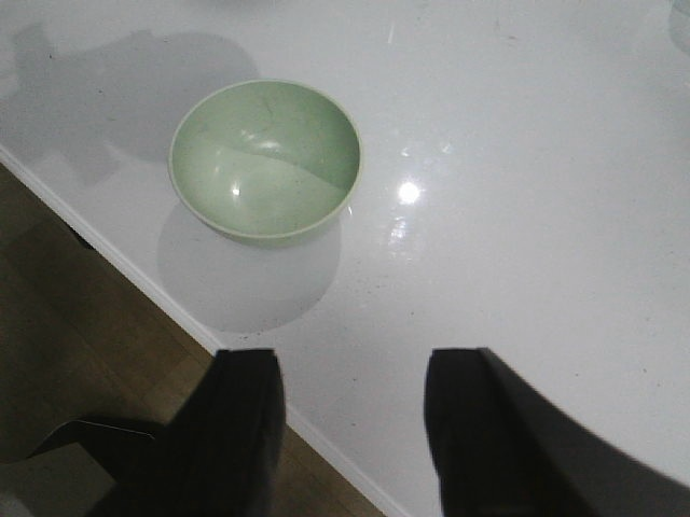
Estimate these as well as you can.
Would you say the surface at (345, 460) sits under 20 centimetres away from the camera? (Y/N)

N

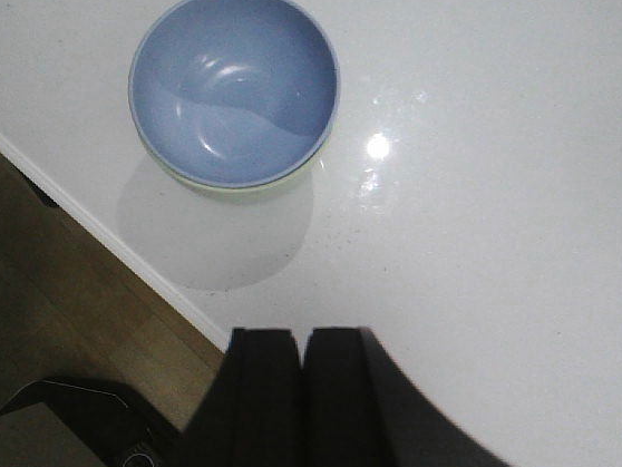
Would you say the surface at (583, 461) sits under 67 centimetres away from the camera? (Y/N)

Y

